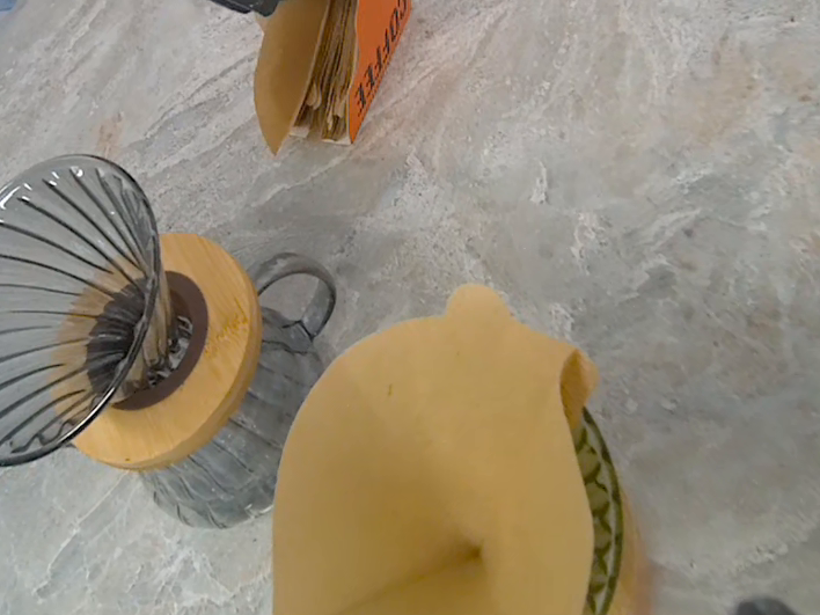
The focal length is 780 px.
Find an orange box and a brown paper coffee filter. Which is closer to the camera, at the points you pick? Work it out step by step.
Orange box: at (338, 30), depth ≈ 46.8 cm
Brown paper coffee filter: at (431, 507), depth ≈ 25.3 cm
Compare the depths: 25.3 < 46.8
Closer: brown paper coffee filter
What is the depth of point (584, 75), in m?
0.46
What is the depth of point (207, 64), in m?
0.58
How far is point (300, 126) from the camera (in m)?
0.52
